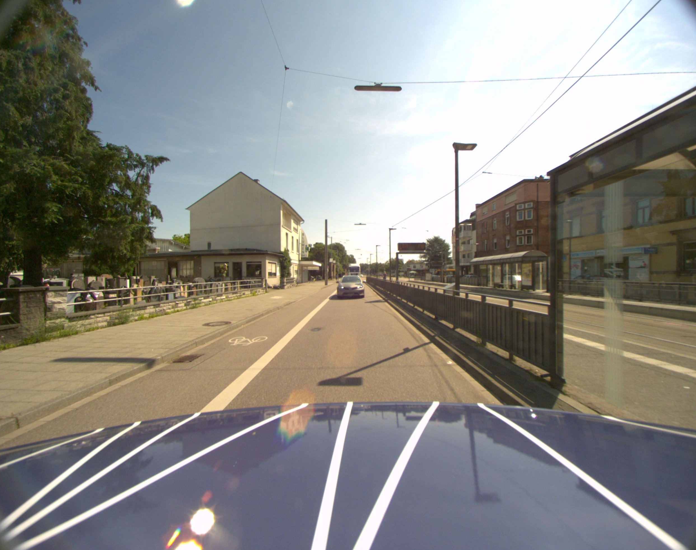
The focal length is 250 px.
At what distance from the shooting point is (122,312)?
7.48 metres

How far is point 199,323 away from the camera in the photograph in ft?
27.5

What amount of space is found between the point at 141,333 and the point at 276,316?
14.3 ft

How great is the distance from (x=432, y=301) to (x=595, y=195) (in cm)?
554

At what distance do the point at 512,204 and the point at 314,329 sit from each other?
40813 millimetres

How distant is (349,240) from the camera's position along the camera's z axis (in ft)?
116

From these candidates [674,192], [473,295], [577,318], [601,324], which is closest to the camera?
[674,192]

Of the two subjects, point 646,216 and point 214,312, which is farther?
point 646,216

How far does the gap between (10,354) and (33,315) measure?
81 cm

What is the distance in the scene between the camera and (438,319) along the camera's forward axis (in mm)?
7278

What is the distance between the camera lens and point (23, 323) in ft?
16.8

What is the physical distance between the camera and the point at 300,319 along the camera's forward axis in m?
9.62

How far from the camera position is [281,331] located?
25.3ft

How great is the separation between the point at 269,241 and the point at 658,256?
34.5 meters

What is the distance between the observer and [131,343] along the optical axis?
605cm

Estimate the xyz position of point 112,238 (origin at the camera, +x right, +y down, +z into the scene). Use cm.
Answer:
(-839, -131, 913)

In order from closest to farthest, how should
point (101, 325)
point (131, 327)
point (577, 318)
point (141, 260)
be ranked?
point (101, 325) → point (131, 327) → point (577, 318) → point (141, 260)

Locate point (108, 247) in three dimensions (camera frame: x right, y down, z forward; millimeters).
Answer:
(-8799, -988, 9403)

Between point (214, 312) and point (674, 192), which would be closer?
point (674, 192)

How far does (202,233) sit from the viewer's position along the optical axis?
31723 mm

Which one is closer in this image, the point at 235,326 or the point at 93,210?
the point at 235,326

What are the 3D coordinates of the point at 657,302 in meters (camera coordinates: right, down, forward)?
(13.86, 1.24, 11.26)

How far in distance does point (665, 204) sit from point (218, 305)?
13.9 meters
